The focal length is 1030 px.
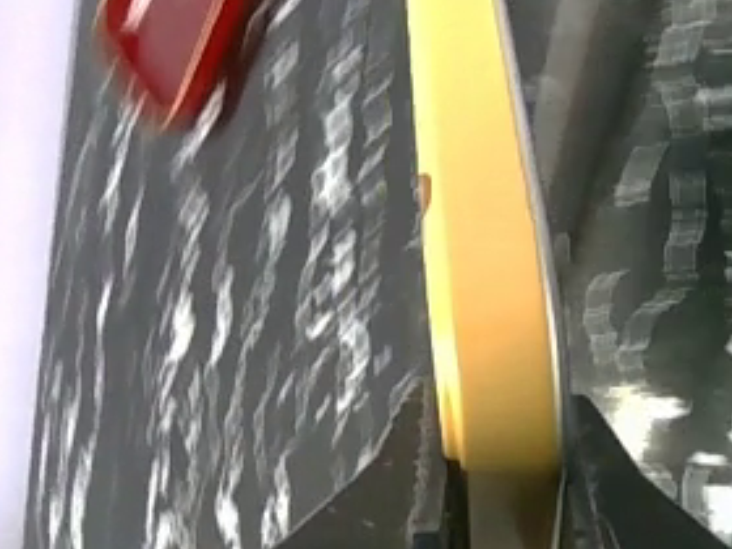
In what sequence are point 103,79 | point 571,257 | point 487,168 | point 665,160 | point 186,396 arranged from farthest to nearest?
point 103,79 > point 186,396 > point 571,257 > point 665,160 > point 487,168

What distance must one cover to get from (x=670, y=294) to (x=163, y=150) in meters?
0.467

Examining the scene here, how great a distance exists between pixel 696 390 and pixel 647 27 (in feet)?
0.525

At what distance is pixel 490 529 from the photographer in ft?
0.365

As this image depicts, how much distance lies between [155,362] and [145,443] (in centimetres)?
5.9

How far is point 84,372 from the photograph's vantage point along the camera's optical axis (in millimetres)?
856

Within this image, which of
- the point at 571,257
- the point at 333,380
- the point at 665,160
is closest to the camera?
the point at 665,160

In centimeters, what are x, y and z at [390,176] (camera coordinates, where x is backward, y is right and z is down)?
(-56.9, 1.5, -5.4)

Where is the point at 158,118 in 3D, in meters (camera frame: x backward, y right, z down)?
(-0.774, -0.148, -0.113)

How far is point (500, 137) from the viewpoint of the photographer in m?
0.114

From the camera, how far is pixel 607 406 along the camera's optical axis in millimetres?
437

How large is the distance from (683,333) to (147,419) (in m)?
0.463

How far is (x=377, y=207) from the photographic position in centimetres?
57.6

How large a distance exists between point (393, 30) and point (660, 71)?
0.192 m

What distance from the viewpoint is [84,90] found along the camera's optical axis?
901 mm

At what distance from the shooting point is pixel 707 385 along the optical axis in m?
0.397

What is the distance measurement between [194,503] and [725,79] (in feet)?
1.514

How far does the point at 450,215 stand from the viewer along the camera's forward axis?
11.0 cm

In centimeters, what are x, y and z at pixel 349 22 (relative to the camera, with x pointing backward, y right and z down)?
(-61.0, -0.9, -14.8)

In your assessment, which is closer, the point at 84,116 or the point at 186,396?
the point at 186,396

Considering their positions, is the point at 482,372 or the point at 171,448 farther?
the point at 171,448

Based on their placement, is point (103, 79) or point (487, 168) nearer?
point (487, 168)

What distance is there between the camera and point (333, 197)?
0.608m
